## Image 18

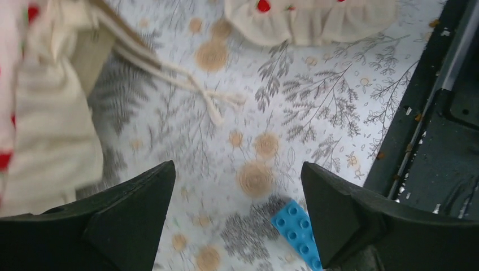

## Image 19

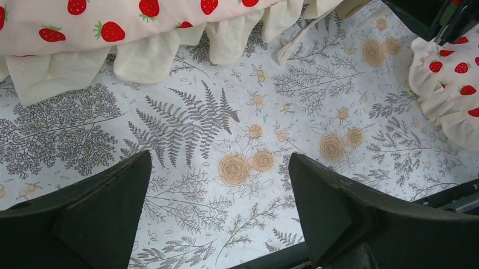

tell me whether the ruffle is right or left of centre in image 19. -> Right
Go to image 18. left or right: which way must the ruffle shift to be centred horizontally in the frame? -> Left
